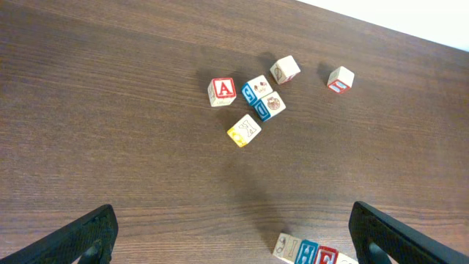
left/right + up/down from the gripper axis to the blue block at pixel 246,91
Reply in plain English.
The sideways and vertical offset from the gripper's axis to the blue block at pixel 246,91 is 1.7 centimeters to the right and 3.0 centimeters down.
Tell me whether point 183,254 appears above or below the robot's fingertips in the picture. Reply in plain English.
Point 183,254 appears below the robot's fingertips in the picture.
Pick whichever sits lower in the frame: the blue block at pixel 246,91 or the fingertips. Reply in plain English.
In the frame, the fingertips appear lower than the blue block at pixel 246,91.
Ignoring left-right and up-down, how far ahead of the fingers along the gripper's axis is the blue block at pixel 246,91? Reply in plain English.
The approach-axis offset between the TCP and the blue block at pixel 246,91 is 27.9 centimeters.
